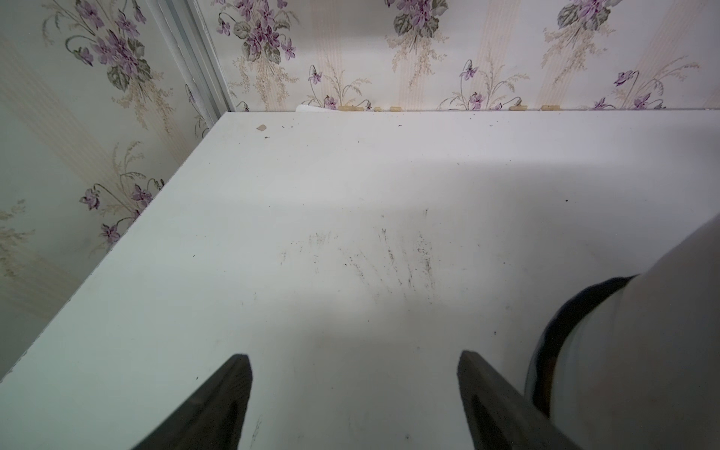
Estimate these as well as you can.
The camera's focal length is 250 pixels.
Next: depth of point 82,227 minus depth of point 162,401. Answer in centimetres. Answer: 10
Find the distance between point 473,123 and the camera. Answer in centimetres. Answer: 35
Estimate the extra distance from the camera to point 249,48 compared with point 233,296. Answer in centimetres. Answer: 18
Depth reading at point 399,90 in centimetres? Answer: 40
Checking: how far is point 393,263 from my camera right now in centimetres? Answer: 21
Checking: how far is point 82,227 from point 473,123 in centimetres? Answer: 47
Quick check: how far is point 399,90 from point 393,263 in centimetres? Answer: 30
